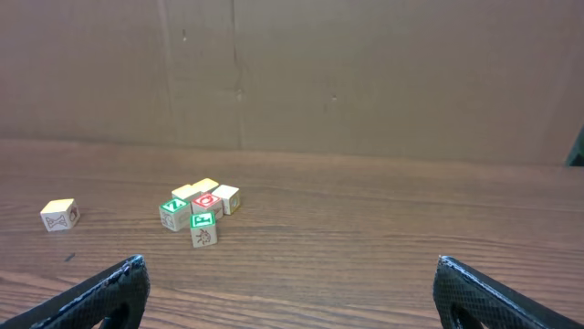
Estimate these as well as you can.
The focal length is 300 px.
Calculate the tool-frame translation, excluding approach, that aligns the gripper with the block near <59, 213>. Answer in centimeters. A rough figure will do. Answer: 31 centimeters left; 15 centimeters down.
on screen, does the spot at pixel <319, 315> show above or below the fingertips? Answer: Below.
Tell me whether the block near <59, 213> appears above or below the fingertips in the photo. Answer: Above.
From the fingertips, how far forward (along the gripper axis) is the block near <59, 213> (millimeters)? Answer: 252 millimeters.
